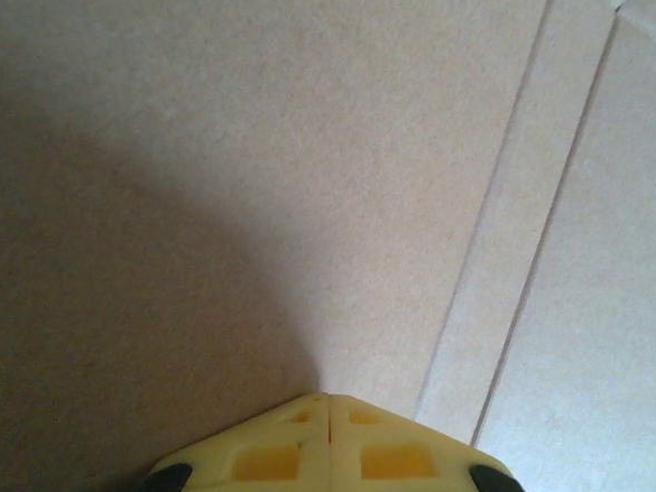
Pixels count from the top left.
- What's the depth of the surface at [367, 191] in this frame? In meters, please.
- 0.095m
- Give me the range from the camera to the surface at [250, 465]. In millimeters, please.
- 72mm
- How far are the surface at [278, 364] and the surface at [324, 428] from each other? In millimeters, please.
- 16mm
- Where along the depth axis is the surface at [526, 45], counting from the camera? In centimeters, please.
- 12.5cm
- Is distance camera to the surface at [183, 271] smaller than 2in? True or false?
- false
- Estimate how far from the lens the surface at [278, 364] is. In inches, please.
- 3.3in
